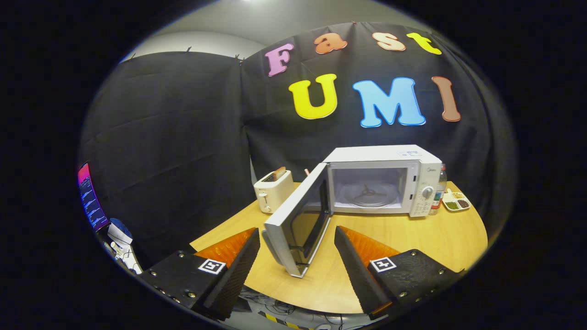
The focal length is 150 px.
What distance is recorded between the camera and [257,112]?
97.8 centimetres

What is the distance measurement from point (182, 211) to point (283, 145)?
811mm

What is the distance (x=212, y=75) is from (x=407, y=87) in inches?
48.24

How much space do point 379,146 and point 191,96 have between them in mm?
1110

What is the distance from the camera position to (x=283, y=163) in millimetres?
1022

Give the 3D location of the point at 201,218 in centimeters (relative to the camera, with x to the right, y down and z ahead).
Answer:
(-60.8, 34.8, 76.5)

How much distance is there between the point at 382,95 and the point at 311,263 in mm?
855

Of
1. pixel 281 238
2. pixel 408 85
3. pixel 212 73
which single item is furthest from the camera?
pixel 212 73

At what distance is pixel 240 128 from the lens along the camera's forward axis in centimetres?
102.7

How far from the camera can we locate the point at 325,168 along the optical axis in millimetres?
452

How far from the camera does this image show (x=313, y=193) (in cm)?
35.2

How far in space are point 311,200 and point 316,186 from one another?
0.052 meters

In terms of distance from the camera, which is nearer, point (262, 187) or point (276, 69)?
point (262, 187)

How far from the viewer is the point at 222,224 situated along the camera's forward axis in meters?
0.579

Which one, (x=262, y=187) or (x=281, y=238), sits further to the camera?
(x=262, y=187)

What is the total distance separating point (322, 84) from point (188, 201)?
1.106 meters

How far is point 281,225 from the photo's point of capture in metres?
0.195

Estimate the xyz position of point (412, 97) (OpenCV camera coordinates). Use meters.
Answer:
(0.564, -0.415, 0.483)

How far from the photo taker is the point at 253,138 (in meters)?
1.061

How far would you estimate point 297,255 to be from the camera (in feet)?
0.793

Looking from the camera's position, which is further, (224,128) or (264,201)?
(224,128)

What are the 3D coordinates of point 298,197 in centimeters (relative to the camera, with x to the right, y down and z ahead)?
(0.1, 5.7, 27.7)

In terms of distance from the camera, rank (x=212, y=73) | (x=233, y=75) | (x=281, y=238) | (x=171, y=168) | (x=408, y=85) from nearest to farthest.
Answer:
(x=281, y=238), (x=408, y=85), (x=171, y=168), (x=212, y=73), (x=233, y=75)
